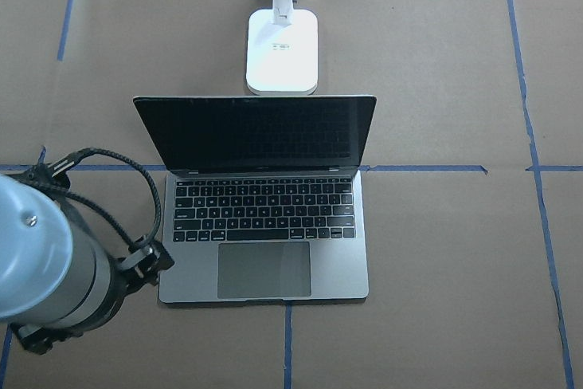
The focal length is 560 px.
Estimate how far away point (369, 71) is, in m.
0.97
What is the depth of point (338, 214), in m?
0.86
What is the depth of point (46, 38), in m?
0.98
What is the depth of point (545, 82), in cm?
95.9
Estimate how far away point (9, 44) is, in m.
0.98
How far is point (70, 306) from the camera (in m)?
0.37
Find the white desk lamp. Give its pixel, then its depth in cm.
(282, 41), 96.0 cm
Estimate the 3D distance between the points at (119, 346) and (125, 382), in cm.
5.2
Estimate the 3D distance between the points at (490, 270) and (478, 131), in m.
0.24
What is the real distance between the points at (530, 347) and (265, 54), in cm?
62.7
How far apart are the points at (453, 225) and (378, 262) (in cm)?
13.2
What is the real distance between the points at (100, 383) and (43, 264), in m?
0.54
